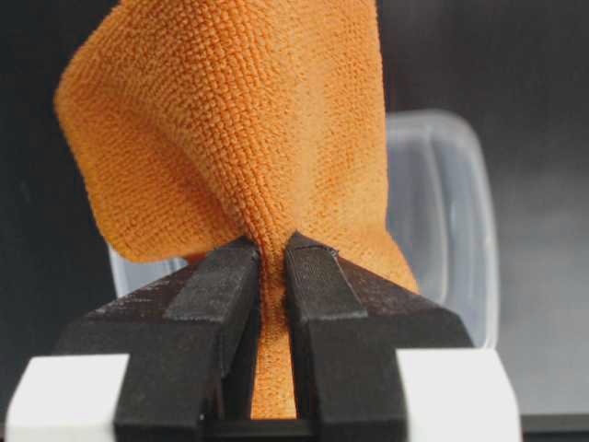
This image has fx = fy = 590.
pixel (x=511, y=240) observed depth = 37 centimeters
pixel (x=460, y=255) depth estimate = 37 centimeters
pixel (x=100, y=299) distance from pixel (x=560, y=169) = 31 centimeters
